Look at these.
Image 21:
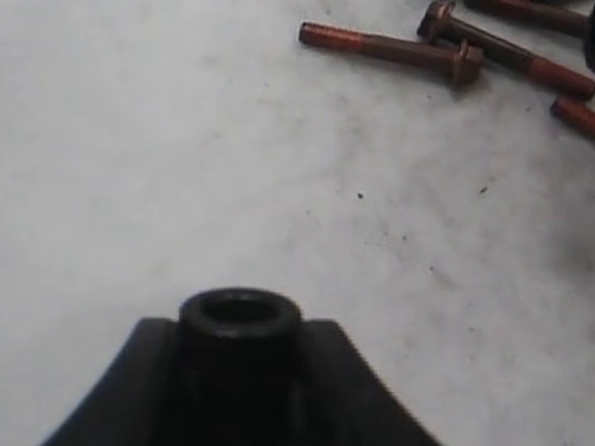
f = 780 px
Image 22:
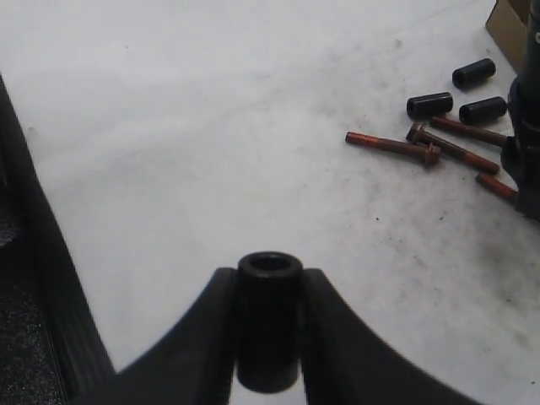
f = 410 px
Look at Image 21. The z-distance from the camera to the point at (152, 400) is 91 millimetres.
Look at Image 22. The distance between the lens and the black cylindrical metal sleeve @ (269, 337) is 106 millimetres.
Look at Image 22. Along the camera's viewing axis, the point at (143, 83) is 386 millimetres out.
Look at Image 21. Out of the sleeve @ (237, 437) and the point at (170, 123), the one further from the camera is the point at (170, 123).
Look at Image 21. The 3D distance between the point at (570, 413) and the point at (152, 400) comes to 223 millimetres.
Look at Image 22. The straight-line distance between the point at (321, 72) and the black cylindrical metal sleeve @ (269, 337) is 325 millimetres.
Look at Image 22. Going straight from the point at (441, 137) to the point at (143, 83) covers 272 millimetres.
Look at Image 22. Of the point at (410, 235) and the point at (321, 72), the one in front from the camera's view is the point at (410, 235).
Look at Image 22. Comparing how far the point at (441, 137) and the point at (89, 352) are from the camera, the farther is the point at (441, 137).
